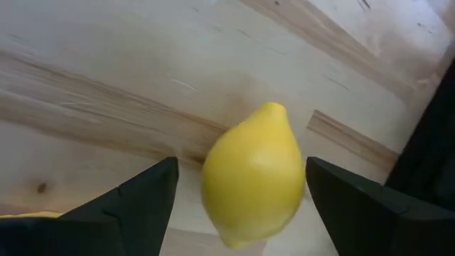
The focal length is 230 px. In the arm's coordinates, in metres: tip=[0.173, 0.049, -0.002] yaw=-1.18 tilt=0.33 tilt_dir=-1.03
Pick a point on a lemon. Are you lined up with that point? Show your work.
Lemon: pixel (254, 174)
Going straight down, the gripper lands at: (248, 165)
Gap right in the image ≈ -0.005 m (measured parallel to the ground, though from here the point appears right of the landing spot)
Gap up in the image ≈ 0.005 m (measured parallel to the ground, though from here the point appears below the landing spot)
Image right, in the arm's axes = (cos(yaw), sin(yaw)) = (cos(-1.18), sin(-1.18)) = (0.381, -0.925)
Image up, in the arm's axes = (-sin(yaw), cos(yaw)) = (0.925, 0.381)
Move = gap right · image right + gap up · image up = -0.005 · (0.381, -0.925) + 0.005 · (0.925, 0.381) = (0.003, 0.007) m
Target = tip + move = (0.173, 0.049) + (0.003, 0.007) = (0.176, 0.056) m
Length of the move = √(0.003² + 0.007²) = 0.008 m
Lined up (within 0.02 m)? 0.008 < 0.02, so yes
